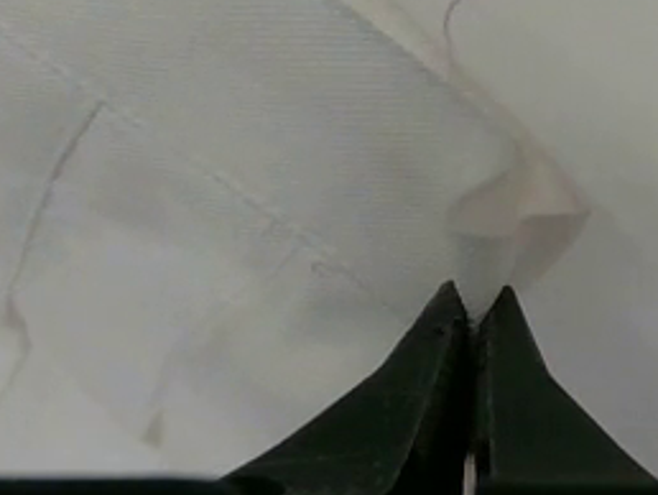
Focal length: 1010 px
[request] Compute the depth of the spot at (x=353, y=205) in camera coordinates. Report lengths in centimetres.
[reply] 27.5 centimetres
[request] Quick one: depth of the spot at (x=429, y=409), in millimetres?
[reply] 96 millimetres
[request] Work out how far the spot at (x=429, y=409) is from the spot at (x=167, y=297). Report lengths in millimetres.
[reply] 186 millimetres
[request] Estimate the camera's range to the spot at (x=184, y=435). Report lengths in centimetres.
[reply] 28.5 centimetres
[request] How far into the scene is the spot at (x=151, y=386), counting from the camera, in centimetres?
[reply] 28.2 centimetres
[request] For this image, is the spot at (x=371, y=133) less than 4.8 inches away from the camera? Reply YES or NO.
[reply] NO
